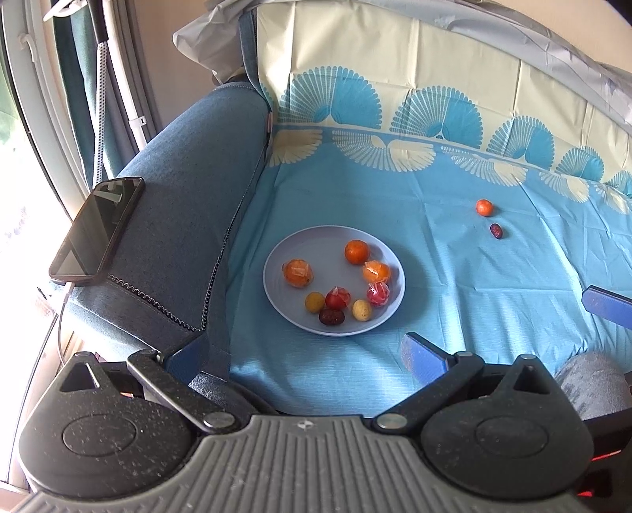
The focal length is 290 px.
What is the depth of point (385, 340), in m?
0.355
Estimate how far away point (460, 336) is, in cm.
34.6
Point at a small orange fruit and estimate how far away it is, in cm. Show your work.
Position in the image: (356, 250)
Endpoints: (344, 252), (369, 252)
Size in pixels = 369 - 344 = 25 px
Actual size: about 3.7 cm
Distance from the camera = focal length * actual size / size in pixels = 290 * 3.7 / 25 = 42.9 cm
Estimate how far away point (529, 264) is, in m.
0.428
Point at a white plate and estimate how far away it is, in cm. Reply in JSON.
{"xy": [319, 244], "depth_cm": 45.2}
